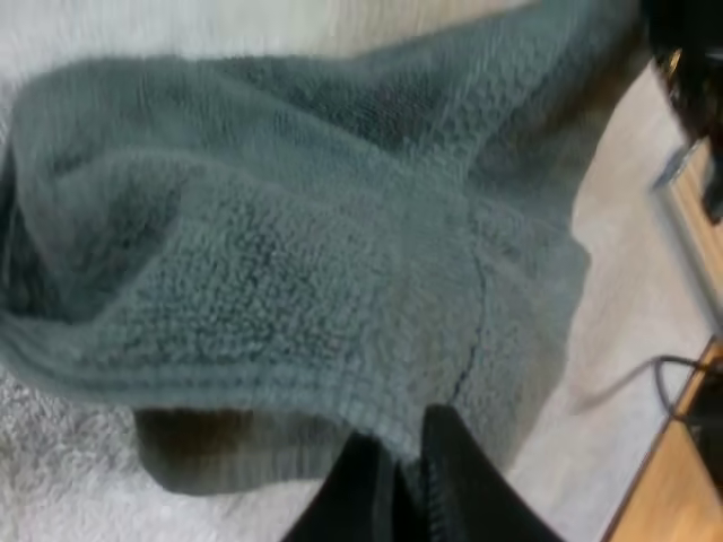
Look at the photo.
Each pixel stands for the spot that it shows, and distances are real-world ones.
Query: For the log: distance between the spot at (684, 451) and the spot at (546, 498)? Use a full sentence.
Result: A string stretched from the spot at (684, 451) to the spot at (546, 498) would measure 15.1 centimetres.
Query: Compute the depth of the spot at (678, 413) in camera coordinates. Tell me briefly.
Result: The depth of the spot at (678, 413) is 46.9 centimetres.
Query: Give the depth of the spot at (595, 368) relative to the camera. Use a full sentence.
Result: The estimated depth of the spot at (595, 368) from the camera is 41.7 centimetres.
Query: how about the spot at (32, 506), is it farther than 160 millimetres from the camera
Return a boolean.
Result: true
